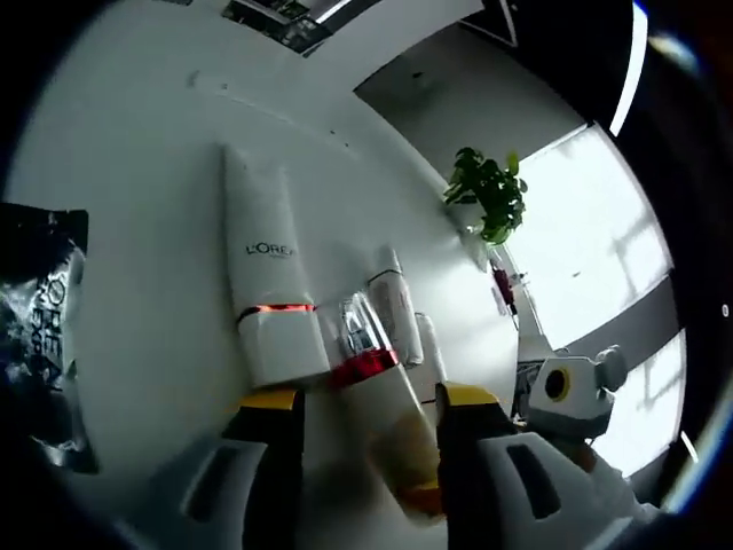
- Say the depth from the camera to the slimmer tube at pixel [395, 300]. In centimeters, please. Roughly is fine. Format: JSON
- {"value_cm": 20}
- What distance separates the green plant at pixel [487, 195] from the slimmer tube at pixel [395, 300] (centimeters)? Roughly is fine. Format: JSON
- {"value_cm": 74}
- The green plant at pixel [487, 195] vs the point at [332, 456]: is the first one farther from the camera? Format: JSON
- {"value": true}
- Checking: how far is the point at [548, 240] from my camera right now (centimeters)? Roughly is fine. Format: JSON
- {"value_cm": 185}
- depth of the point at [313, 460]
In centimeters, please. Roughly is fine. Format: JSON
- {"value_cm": 10}
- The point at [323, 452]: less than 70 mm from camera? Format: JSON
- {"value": false}
